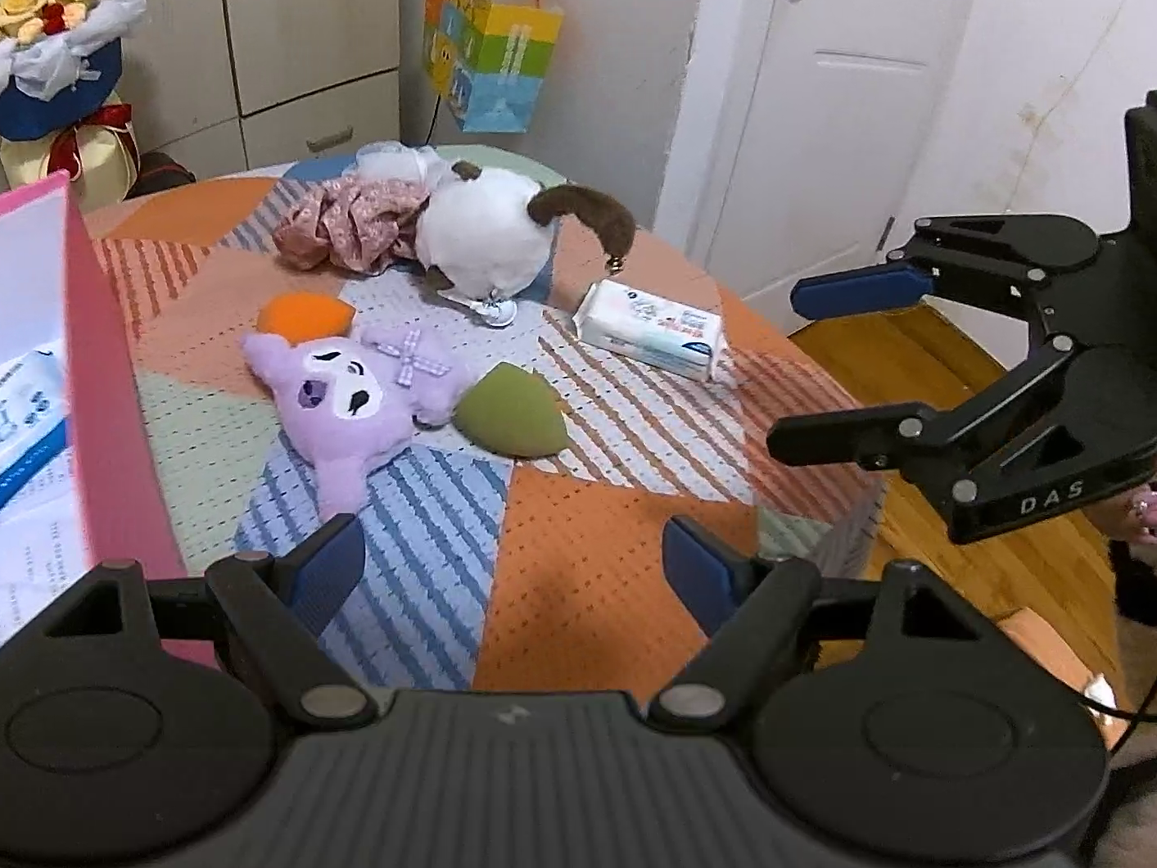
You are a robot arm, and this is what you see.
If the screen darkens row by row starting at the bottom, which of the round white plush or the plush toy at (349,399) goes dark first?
The plush toy
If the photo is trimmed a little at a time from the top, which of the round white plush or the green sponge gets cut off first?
The round white plush
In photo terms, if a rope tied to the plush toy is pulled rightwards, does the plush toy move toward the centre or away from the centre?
Toward the centre
